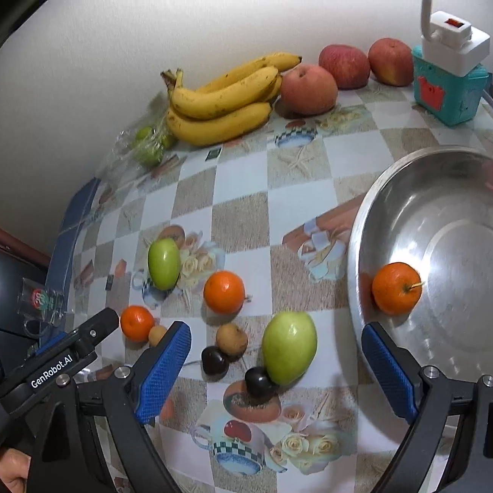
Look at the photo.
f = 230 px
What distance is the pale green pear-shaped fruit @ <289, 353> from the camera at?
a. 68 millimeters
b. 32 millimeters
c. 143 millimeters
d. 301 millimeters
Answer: c
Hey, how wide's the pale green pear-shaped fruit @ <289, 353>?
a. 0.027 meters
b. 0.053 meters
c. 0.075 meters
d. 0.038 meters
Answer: d
